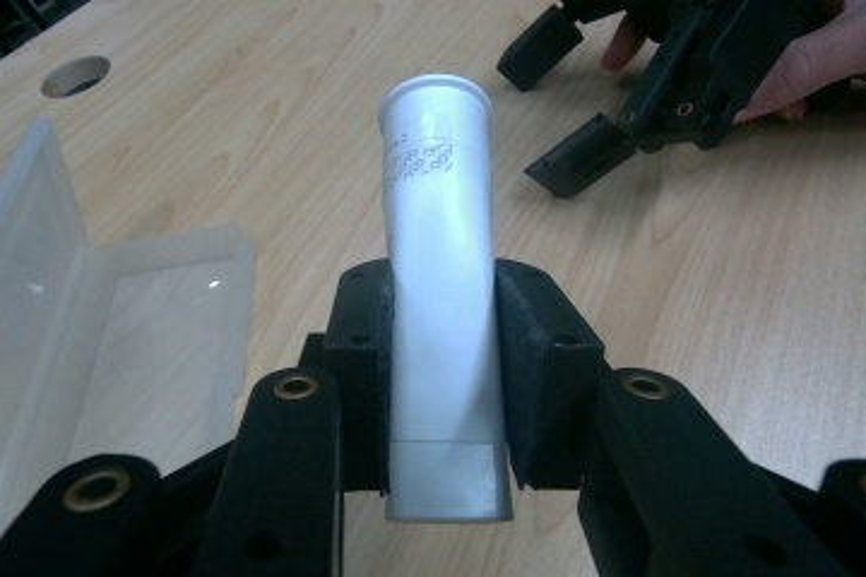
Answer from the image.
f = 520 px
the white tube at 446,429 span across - 1.8 centimetres
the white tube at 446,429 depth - 8.8 centimetres
